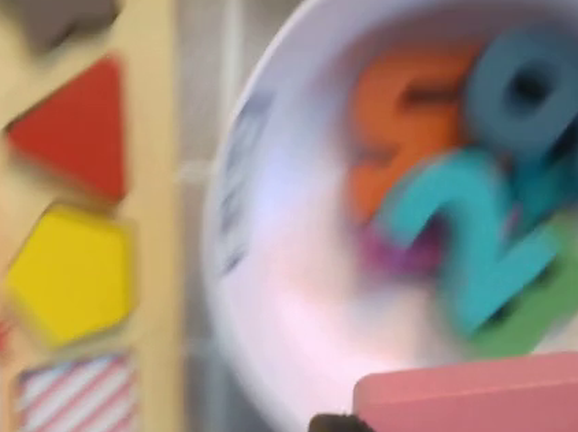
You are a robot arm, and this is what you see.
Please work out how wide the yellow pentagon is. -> 3.3 centimeters.
